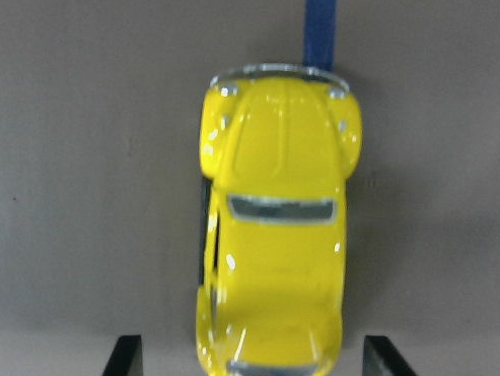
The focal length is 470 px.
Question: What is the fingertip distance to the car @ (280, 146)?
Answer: I estimate 75 mm.

